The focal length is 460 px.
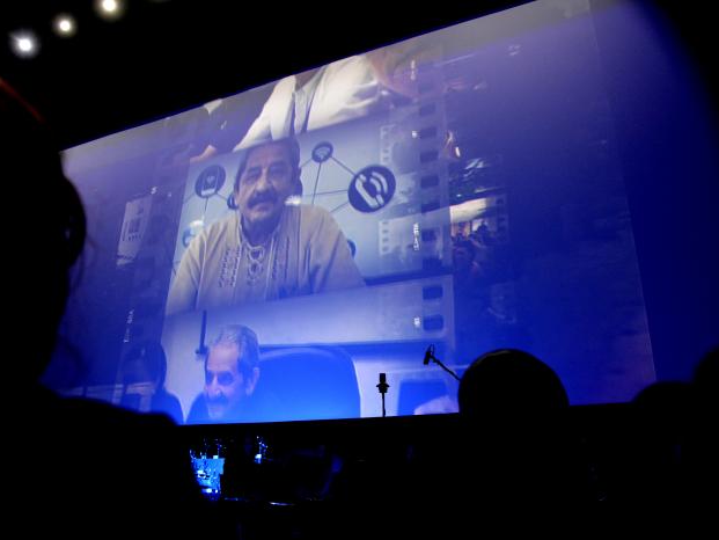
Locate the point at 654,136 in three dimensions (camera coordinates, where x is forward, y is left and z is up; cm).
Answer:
(280, -175, 79)

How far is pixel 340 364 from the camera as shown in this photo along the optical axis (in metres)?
3.01

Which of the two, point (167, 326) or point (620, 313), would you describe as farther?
point (167, 326)

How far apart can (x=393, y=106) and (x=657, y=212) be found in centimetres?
188

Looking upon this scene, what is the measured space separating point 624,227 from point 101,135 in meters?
5.01

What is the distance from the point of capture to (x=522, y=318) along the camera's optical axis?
106 inches

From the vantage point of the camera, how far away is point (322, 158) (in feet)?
11.9

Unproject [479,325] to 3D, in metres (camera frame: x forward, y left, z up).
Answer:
(2.75, -0.71, -0.33)

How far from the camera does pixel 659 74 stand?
9.55ft

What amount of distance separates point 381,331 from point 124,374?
2212 millimetres

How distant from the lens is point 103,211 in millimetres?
4442

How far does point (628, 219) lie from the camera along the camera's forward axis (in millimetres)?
2693

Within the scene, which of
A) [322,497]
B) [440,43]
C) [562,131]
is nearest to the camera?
[322,497]

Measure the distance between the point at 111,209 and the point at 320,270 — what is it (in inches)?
97.8

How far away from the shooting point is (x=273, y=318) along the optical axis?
3327 millimetres

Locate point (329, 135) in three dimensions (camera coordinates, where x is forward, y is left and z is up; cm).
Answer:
(365, 24, 107)

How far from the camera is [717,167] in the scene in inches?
104

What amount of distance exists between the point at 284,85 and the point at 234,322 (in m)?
2.17

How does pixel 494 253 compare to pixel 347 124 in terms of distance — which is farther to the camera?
pixel 347 124

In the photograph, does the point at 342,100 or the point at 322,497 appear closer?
the point at 322,497

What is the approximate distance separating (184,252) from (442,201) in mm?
2211

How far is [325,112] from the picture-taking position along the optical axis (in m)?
3.75

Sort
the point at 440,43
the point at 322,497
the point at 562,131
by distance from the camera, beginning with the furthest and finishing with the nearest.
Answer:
1. the point at 440,43
2. the point at 562,131
3. the point at 322,497
